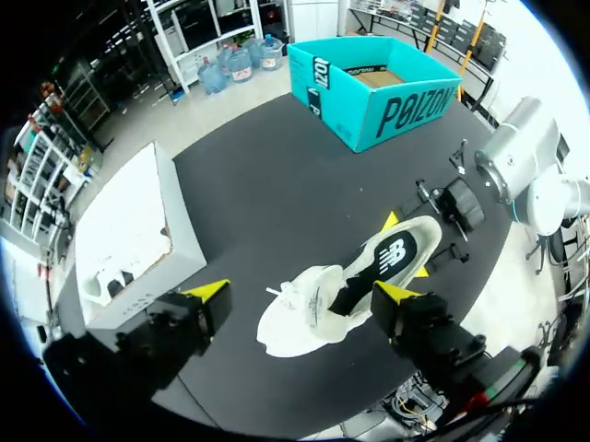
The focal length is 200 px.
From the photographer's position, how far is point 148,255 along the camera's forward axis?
26.6 cm

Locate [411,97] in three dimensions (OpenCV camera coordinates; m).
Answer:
(0.223, -0.237, 0.282)

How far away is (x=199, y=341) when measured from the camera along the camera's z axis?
0.066 meters

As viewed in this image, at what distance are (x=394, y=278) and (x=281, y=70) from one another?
249.1 centimetres

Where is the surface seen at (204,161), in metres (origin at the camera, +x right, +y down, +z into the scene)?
(-0.222, -0.130, 0.405)

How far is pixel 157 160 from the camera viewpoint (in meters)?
0.301

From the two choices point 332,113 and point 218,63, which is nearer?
point 332,113

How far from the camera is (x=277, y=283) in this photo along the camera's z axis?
299 mm

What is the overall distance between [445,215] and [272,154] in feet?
1.122

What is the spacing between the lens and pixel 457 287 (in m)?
0.265

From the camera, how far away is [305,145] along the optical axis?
39.8 centimetres

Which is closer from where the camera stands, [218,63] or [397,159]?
[397,159]

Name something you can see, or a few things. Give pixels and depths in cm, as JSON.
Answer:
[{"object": "dark insole", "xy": [386, 261], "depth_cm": 26.4}]

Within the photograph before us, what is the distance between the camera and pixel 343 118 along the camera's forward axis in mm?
341

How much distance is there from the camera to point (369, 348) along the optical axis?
24.7cm

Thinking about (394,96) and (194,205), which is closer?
(394,96)

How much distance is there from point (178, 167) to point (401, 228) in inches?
19.41

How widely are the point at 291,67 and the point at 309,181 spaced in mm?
307
